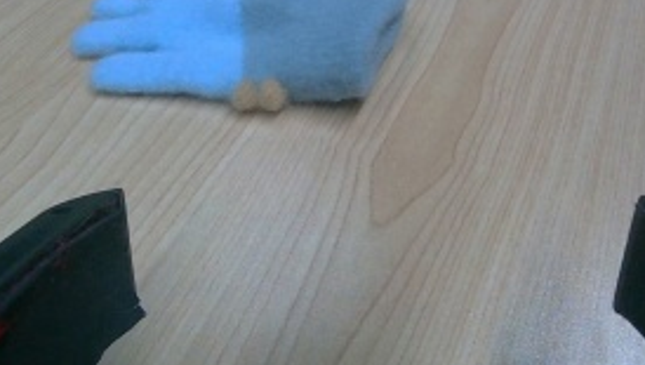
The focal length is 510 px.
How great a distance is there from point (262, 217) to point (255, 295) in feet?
0.081

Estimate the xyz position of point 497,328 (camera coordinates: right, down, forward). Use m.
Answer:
(0.041, 0.034, 0.118)

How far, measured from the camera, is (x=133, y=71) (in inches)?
7.16

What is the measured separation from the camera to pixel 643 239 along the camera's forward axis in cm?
8.0

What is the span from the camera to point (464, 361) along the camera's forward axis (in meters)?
0.113

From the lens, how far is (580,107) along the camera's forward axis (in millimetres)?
166

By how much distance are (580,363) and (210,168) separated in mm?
112

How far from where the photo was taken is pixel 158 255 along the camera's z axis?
0.138 m

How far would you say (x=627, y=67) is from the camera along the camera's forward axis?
17.8 cm

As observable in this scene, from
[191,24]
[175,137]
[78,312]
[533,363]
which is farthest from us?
[191,24]

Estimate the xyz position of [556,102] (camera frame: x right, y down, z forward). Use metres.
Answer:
(0.077, -0.026, 0.168)

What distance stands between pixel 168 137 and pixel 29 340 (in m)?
0.109

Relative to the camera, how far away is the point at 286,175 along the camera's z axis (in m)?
0.154

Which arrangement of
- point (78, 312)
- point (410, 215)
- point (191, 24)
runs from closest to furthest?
point (78, 312) < point (410, 215) < point (191, 24)

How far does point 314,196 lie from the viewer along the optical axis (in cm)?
14.8

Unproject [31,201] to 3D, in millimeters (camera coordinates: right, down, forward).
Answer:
(-88, 6, 154)

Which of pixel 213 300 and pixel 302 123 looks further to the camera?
pixel 302 123

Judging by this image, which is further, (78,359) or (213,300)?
(213,300)

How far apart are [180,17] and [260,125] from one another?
5.9 cm

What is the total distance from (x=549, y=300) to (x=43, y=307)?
0.108 m

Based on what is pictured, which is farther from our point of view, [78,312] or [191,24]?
[191,24]

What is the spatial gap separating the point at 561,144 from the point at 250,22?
11.3cm

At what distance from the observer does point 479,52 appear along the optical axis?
0.188 meters
